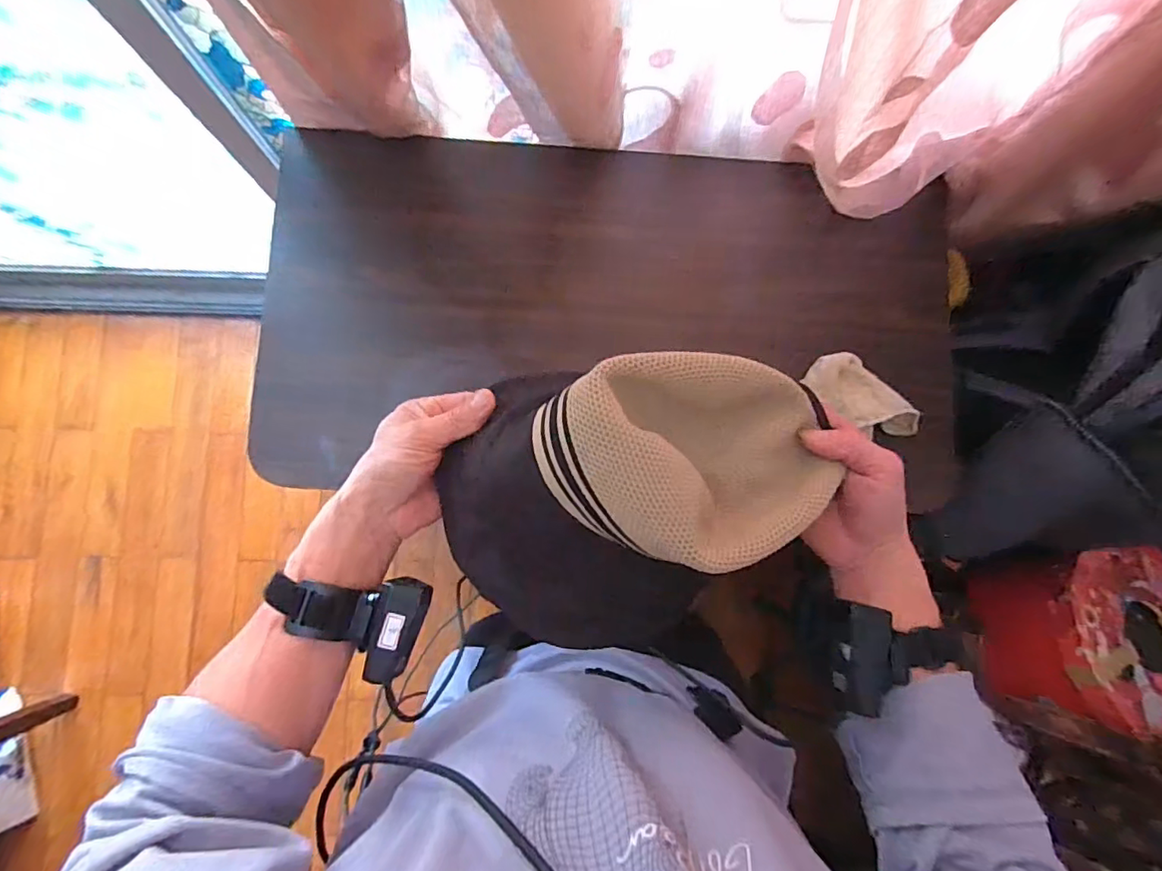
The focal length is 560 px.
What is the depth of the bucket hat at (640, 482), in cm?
39.1
